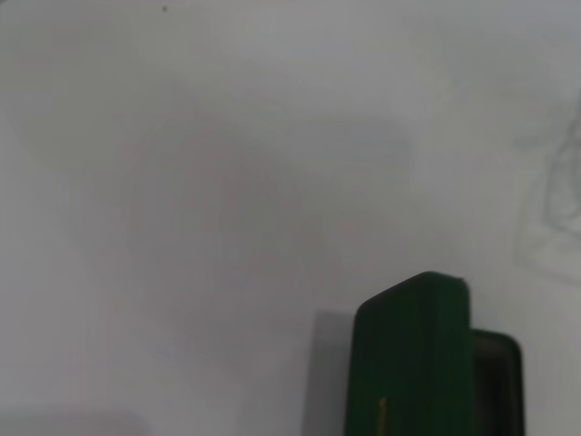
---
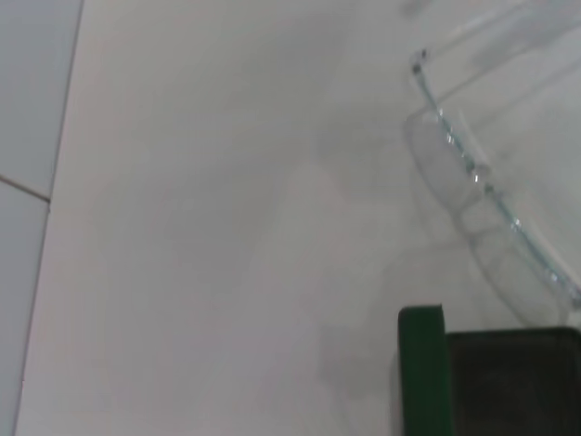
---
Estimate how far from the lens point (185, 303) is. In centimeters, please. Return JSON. {"estimate_cm": 35.8}
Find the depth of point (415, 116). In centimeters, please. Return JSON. {"estimate_cm": 32.9}
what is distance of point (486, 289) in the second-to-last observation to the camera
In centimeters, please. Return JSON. {"estimate_cm": 29.5}
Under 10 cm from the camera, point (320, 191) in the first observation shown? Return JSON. {"estimate": false}
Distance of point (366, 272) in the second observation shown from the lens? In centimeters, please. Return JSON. {"estimate_cm": 31.1}
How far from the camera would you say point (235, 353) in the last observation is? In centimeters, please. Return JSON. {"estimate_cm": 33.0}
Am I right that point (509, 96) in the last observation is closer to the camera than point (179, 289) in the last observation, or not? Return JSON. {"estimate": true}
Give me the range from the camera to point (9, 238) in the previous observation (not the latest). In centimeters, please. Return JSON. {"estimate_cm": 28.2}
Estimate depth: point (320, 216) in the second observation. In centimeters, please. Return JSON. {"estimate_cm": 33.5}
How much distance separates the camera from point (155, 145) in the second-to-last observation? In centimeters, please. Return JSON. {"estimate_cm": 31.3}
